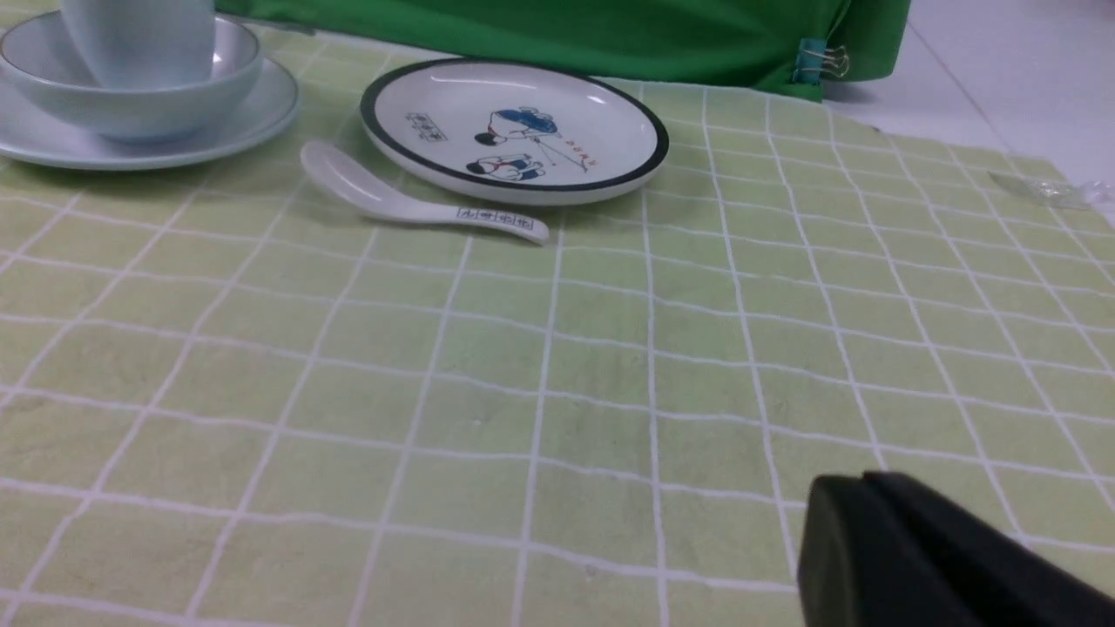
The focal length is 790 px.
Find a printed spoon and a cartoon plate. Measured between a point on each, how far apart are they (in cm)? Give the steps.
Printed spoon: at (342, 177), depth ~ 43.0 cm
Cartoon plate: at (516, 133), depth ~ 50.0 cm
Gap across the image ~ 9.9 cm
Depth gap = 50.0 - 43.0 = 7.0 cm
Straight-line distance = sqrt(gap across the image**2 + depth gap**2) = sqrt(9.9**2 + 7.0**2) = 12.1 cm
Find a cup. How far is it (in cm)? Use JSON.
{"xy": [145, 42], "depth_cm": 40.2}
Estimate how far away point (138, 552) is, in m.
0.25
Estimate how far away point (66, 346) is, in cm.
31.6
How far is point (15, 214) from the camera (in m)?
0.38
